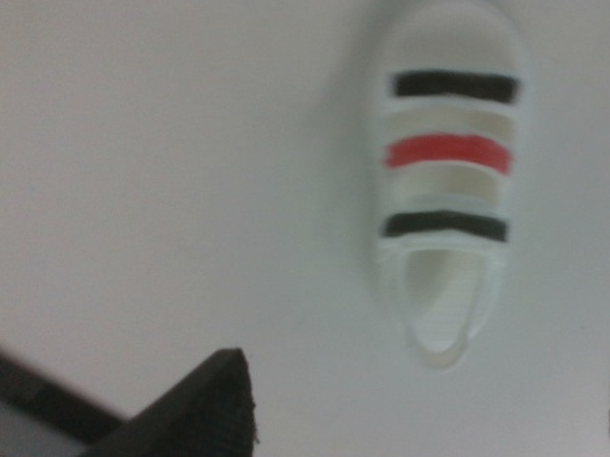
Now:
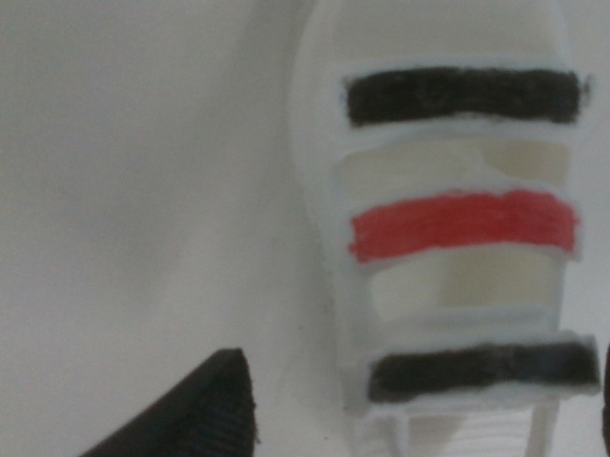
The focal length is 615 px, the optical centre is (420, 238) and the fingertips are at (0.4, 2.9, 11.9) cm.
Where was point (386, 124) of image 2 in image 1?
[411, 97]
